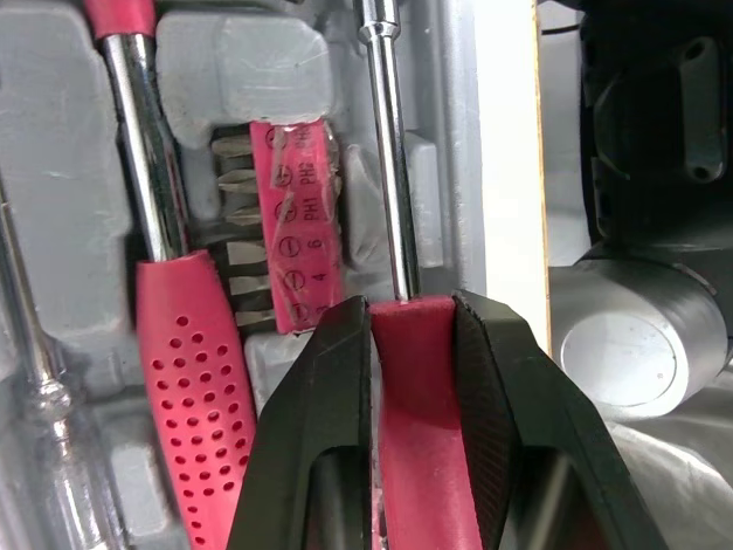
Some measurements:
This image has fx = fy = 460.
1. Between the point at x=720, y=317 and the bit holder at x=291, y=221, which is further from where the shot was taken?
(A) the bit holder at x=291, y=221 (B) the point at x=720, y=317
(B) the point at x=720, y=317
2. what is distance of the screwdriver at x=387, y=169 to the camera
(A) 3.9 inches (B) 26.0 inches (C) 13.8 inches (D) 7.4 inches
(A) 3.9 inches
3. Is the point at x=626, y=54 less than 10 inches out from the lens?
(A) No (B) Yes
(B) Yes
